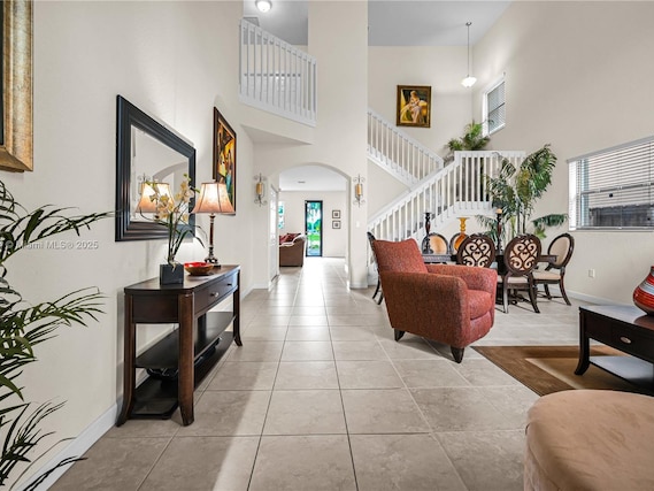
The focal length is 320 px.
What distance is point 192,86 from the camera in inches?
114

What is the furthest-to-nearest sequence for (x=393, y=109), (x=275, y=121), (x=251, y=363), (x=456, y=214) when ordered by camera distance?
(x=393, y=109), (x=456, y=214), (x=275, y=121), (x=251, y=363)

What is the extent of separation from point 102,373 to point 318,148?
493 cm

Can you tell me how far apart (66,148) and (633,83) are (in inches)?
236

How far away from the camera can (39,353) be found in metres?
1.23

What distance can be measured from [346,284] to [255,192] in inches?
98.7

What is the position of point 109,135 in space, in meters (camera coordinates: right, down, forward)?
(-1.17, -0.59, 1.69)

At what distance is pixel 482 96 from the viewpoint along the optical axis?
804 centimetres

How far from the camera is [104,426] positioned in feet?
5.41

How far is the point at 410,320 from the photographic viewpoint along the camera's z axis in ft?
9.57

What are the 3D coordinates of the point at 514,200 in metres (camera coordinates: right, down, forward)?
(3.12, -0.75, 5.48)

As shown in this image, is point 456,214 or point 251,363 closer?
point 251,363

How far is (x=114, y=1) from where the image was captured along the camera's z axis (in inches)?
67.3

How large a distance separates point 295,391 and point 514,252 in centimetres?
345

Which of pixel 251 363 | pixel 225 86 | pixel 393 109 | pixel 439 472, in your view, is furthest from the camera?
pixel 393 109

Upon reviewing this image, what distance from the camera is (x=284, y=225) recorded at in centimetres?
1338

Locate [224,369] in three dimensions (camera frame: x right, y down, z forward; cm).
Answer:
(-79, 95, 245)

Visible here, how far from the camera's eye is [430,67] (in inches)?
333

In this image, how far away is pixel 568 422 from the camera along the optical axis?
3.17 ft

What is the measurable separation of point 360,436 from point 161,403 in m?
1.19

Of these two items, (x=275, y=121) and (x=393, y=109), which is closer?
(x=275, y=121)

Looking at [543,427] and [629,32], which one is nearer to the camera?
[543,427]

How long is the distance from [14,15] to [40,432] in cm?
155
